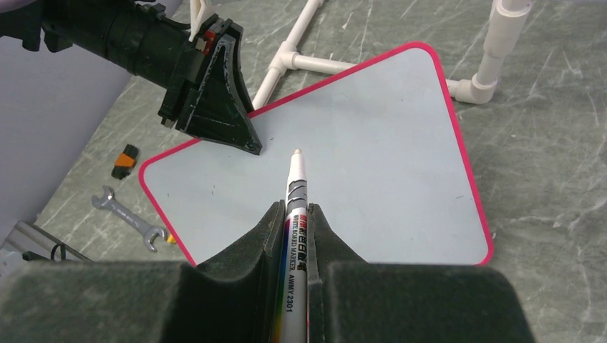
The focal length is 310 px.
A string stretched from pixel (7, 197) to pixel (429, 184) would measure eight hundred twenty-five millimetres.
Between pixel (149, 39) and pixel (167, 275), the lens is nearest to pixel (167, 275).
By my estimate, pixel (331, 219) is three hundred fifty millimetres from the camera.
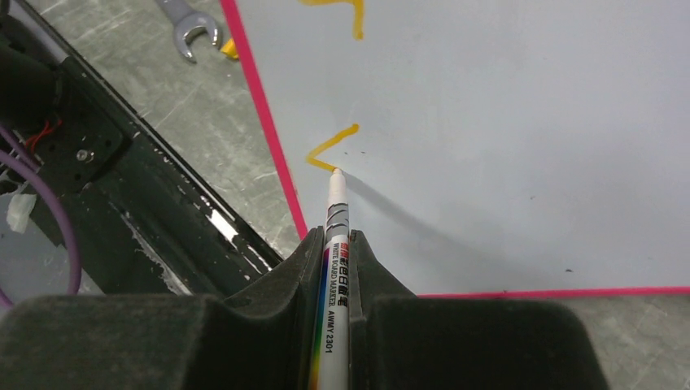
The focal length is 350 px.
A string stretched from pixel (82, 253) to pixel (182, 121) would measure one hundred forty-three millimetres.
Between pixel (463, 172) and pixel (41, 163), the lens is nearest to pixel (463, 172).
By my estimate, pixel (338, 190) is one hundred sixty-two millimetres from the camera.
